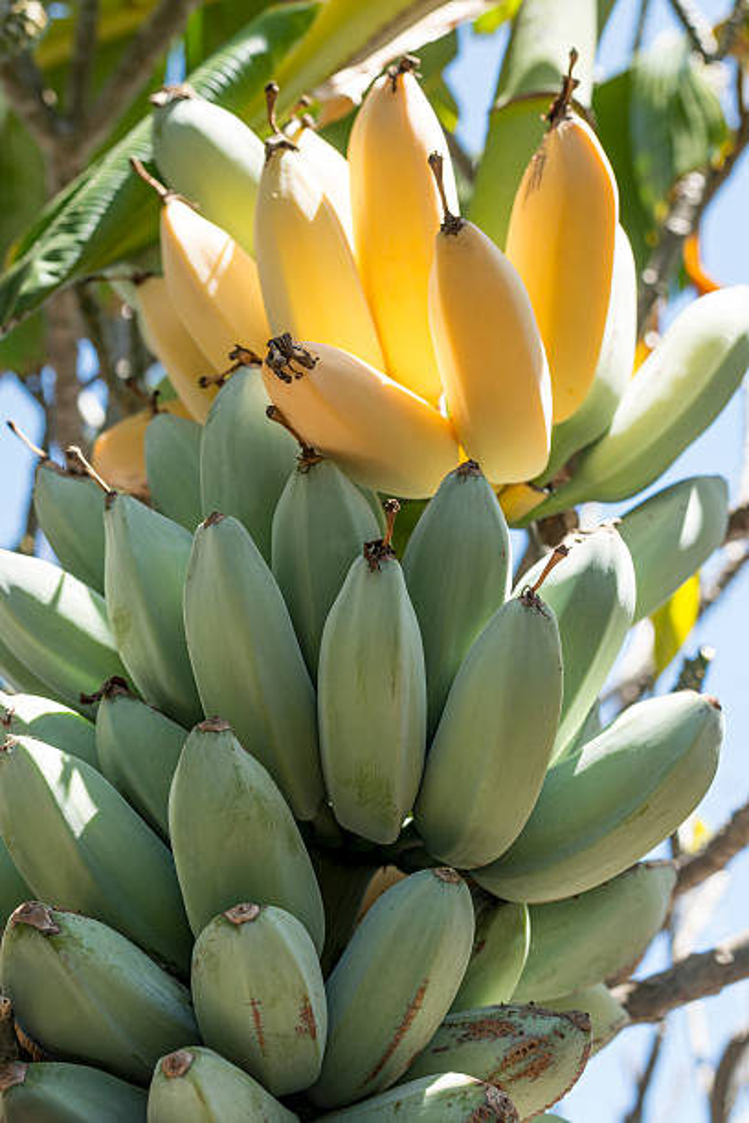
Operator: Tell me how long the banana stem @ [443, 195] is, end to end.
[A] 0.6in
[B] 1.2in
Robot: [B]
Operator: Work out how long the ripe yellow banana @ [566, 246] is.
[A] 3.0in
[B] 5.7in
Robot: [B]
Operator: Tell me how far it is between the banana stem @ [443, 195] and the ripe yellow banana @ [566, 246].
[A] 2.6in
[B] 4.6in
[C] 1.4in
Robot: [A]
Operator: Quick check: the green banana @ [250, 657] wider than 0.8in?
[A] Yes
[B] No
Robot: [A]
